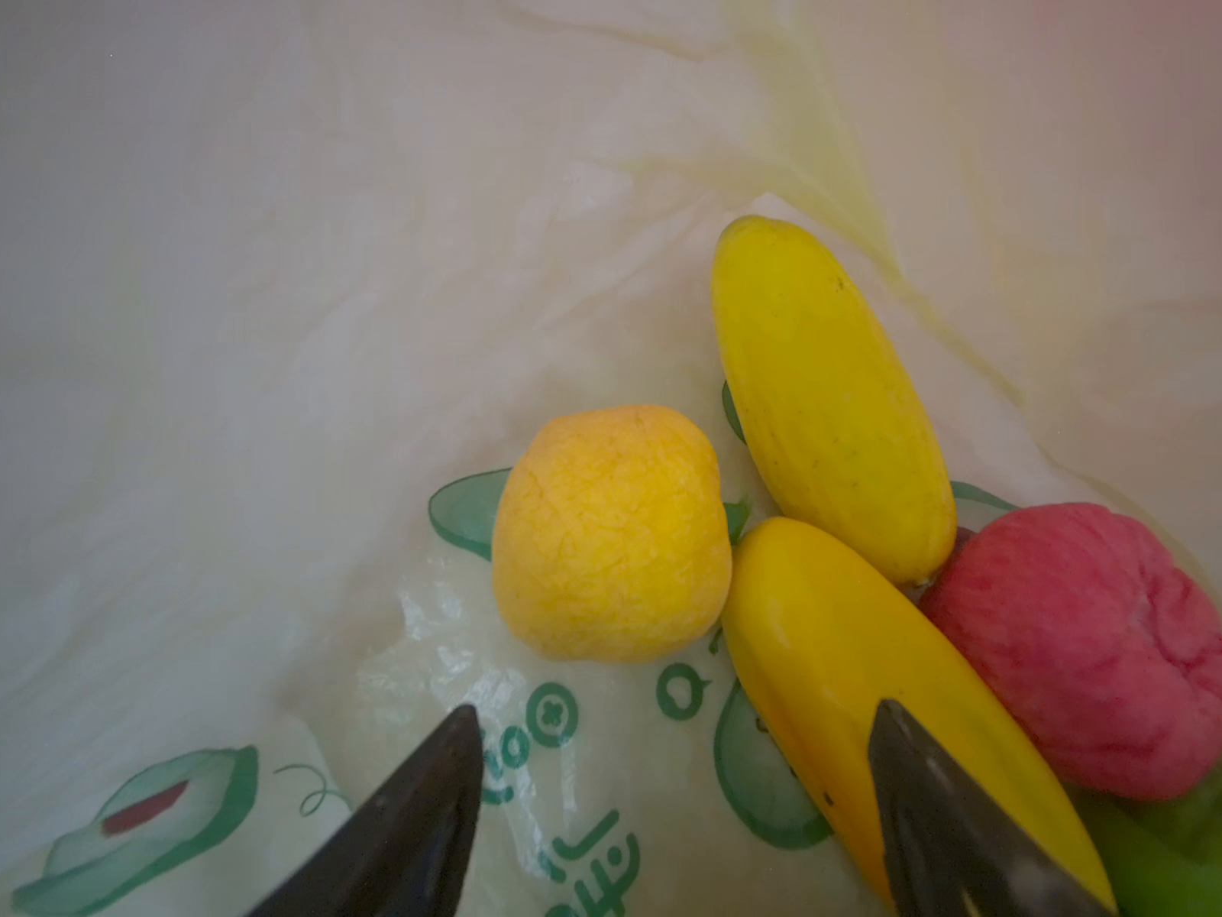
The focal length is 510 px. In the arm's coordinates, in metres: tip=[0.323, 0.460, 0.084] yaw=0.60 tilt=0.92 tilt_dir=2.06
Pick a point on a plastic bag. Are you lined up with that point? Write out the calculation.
Plastic bag: at (171, 318)
Going straight down, the gripper lands at: (637, 716)
Error right in the image ≈ -0.166 m
Error up in the image ≈ 0.116 m
Image right, in the arm's axes = (cos(yaw), sin(yaw)) = (cos(0.60), sin(0.60)) = (0.825, 0.565)
Image up, in the arm's axes = (-sin(yaw), cos(yaw)) = (-0.565, 0.825)
Move = error right × image right + error up × image up = -0.166 × (0.825, 0.565) + 0.116 × (-0.565, 0.825) = (-0.202, 0.002) m
Goal = tip + move = (0.323, 0.460) + (-0.202, 0.002) = (0.121, 0.462) m
Distance to move = √((-0.202)² + 0.002²) = 0.202 m
Lined up (within 0.02 m)? 0.202 ≥ 0.02, so no
